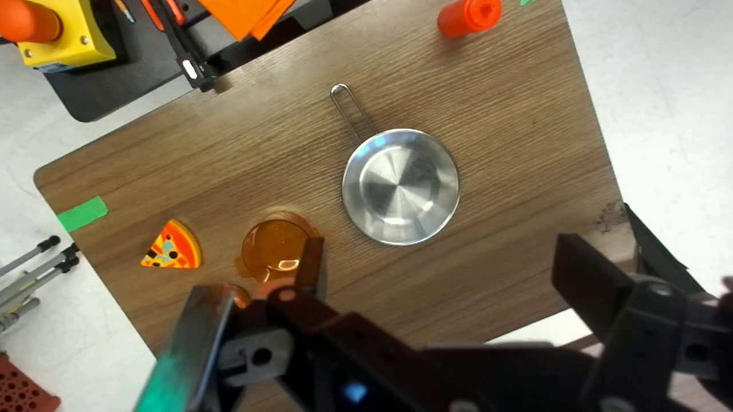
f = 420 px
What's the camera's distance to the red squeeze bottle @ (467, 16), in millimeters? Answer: 373 millimeters.
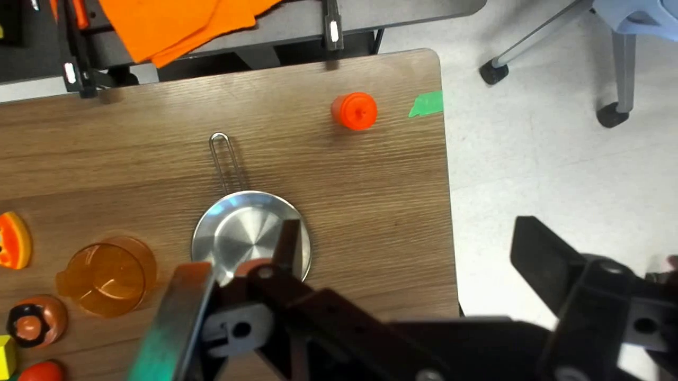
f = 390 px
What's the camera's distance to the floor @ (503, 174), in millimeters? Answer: 1203 millimeters.
